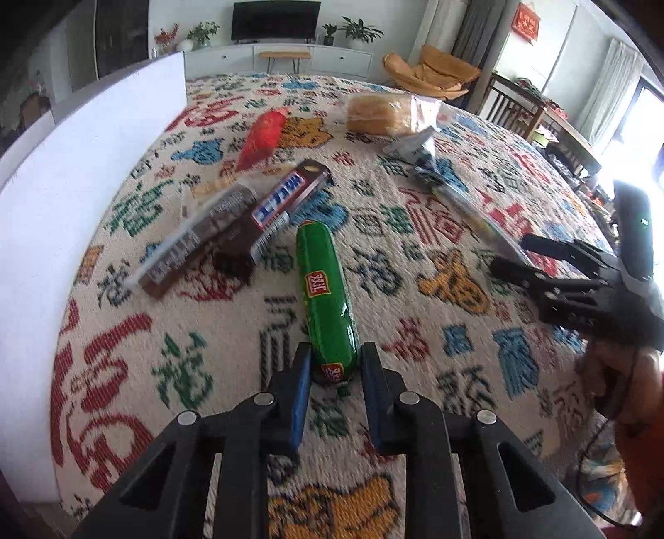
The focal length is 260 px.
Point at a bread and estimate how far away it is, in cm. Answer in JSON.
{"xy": [384, 114], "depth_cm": 20.9}
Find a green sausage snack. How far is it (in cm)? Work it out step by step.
Location: (328, 297)
Opposite edges: (305, 306), (347, 296)
Span in pixels = sqrt((347 - 305)^2 + (306 - 296)^2) = 43 px
True span ≈ 2.1 cm
Depth = focal length * true span / span in pixels = 260 * 2.1 / 43 = 12.7 cm
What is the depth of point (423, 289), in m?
0.16
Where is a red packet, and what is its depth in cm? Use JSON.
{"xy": [266, 137], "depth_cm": 18.8}
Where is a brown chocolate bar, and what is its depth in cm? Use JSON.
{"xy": [272, 216], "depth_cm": 14.6}
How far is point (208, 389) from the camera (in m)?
0.11
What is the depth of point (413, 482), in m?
0.04
